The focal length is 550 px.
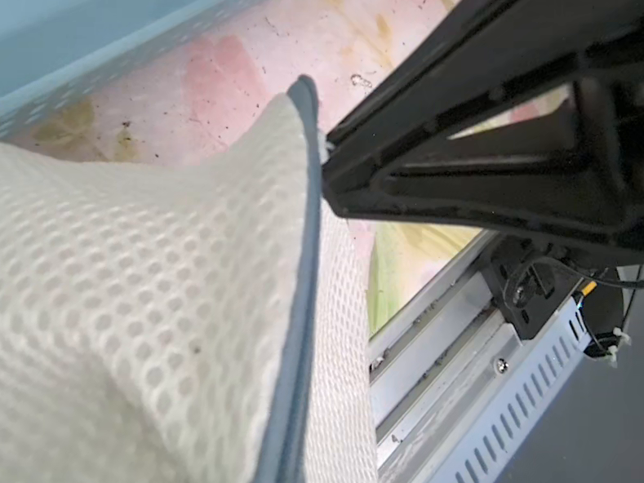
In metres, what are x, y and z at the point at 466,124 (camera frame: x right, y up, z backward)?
(0.029, 0.023, -0.116)

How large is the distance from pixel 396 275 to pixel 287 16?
17.3 cm

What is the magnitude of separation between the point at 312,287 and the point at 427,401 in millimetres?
305

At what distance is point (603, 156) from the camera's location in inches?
4.79

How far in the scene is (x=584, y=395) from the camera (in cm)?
46.6

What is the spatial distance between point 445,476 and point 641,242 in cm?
28.7

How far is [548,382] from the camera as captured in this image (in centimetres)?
44.4

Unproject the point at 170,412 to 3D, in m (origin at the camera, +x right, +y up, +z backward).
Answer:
(-0.022, -0.023, -0.078)

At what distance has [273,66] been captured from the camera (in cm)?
33.6

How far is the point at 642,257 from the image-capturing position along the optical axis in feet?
0.418

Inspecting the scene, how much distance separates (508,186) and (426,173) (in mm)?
19

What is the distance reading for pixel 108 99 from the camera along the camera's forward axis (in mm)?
275

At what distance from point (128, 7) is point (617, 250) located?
10.17 inches

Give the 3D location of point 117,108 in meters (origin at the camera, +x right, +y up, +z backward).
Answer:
(-0.108, 0.066, -0.277)

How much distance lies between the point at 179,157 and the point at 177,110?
0.026 meters

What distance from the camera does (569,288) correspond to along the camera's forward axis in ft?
1.491

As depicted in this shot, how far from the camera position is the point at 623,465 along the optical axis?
482mm

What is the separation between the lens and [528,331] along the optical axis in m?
0.429
